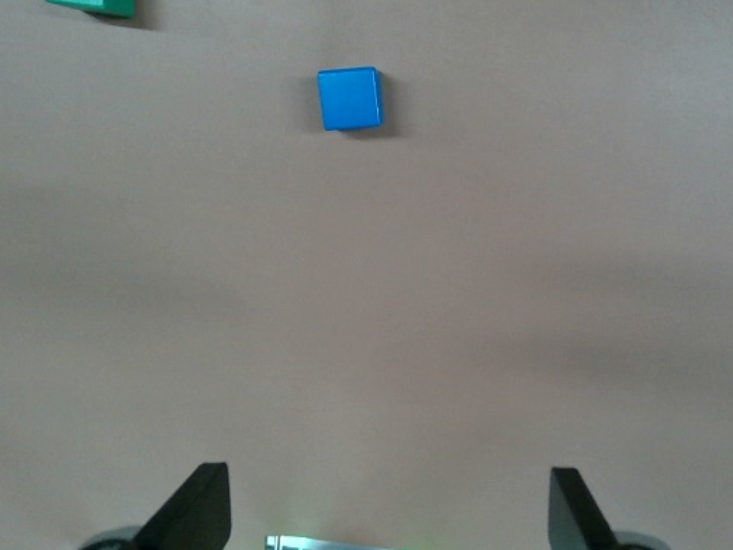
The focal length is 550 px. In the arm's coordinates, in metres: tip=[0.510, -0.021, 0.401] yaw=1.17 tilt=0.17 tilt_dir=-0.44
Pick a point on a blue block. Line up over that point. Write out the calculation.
Blue block: pixel (351, 92)
Going straight down, the gripper lands at: (418, 224)
Gap right in the picture ≈ -0.056 m
Gap up in the picture ≈ 0.126 m
Picture right, in the arm's axes = (cos(yaw), sin(yaw)) = (cos(1.17), sin(1.17)) = (0.390, 0.921)
Picture up, in the arm's axes = (-sin(yaw), cos(yaw)) = (-0.921, 0.390)
Move = gap right × picture right + gap up × picture up = -0.056 × (0.390, 0.921) + 0.126 × (-0.921, 0.390) = (-0.138, -0.002) m
Target = tip + move = (0.510, -0.021) + (-0.138, -0.002) = (0.372, -0.023) m
Length of the move = √((-0.138)² + (-0.002)²) = 0.138 m
Lined up before moving (within 0.02 m)? 0.138 ≥ 0.02, so no
